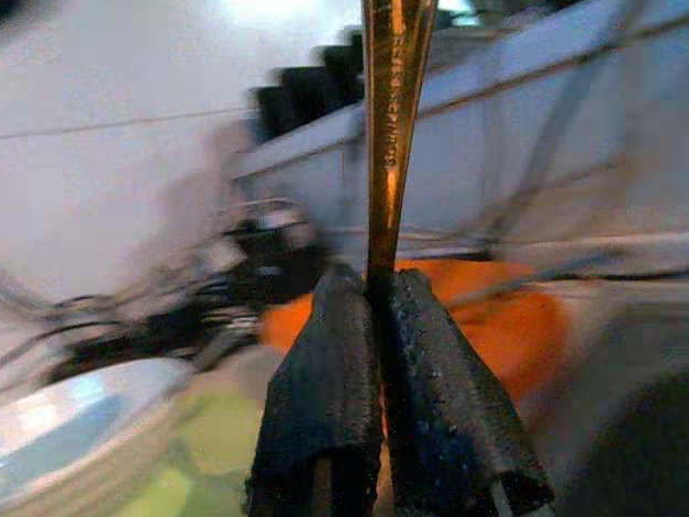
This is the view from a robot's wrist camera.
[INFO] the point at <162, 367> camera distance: 29.7 cm
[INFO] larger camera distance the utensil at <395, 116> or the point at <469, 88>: the point at <469, 88>
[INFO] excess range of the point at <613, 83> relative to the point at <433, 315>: 25.8 cm
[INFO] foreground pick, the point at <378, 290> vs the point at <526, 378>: the point at <378, 290>
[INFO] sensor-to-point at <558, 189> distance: 39.4 cm
